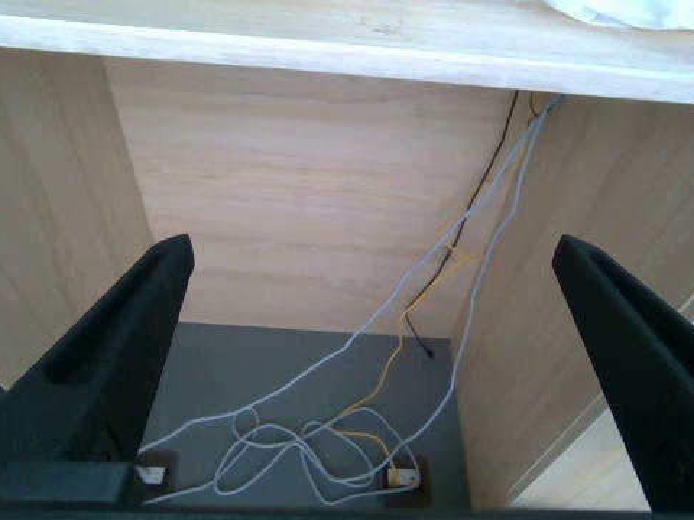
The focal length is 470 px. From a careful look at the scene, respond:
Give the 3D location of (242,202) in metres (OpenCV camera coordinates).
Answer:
(-0.216, -0.116, 1.004)

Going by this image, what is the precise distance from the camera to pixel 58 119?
2.314 ft

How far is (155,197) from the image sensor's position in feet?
3.288

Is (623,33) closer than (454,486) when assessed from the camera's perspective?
Yes

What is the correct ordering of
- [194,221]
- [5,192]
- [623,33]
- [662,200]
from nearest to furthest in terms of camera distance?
1. [623,33]
2. [662,200]
3. [5,192]
4. [194,221]

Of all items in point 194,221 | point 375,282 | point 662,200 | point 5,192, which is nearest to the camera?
point 662,200

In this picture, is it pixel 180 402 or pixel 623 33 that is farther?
pixel 180 402

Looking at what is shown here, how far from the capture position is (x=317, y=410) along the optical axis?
1.148 m

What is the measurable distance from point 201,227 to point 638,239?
0.818 m

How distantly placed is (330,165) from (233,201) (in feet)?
0.728

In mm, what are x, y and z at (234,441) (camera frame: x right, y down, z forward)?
(-253, 412, 1090)

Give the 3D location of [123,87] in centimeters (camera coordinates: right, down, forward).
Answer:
(-38.4, -29.6, 83.8)

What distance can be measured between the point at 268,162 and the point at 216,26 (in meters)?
0.656

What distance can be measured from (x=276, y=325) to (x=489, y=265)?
57.6 centimetres

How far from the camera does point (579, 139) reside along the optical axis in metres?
0.717

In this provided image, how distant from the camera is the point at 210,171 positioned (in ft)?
3.129

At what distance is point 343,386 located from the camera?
1.191 metres

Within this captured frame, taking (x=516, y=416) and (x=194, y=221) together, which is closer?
(x=516, y=416)

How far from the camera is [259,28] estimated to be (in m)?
0.291

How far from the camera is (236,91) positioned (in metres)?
0.838

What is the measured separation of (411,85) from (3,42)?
0.648 metres

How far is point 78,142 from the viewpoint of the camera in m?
0.757

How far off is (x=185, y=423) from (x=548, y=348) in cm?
80.4
